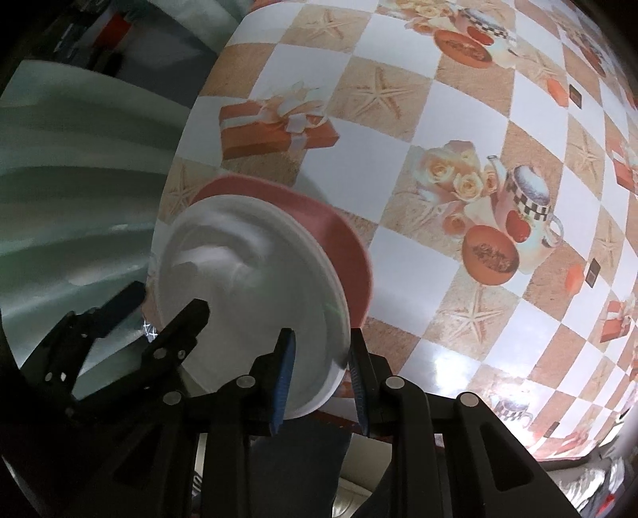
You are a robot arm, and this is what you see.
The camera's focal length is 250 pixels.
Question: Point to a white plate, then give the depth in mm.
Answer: (255, 303), 174 mm

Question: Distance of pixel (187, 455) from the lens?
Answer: I'd estimate 49 mm.

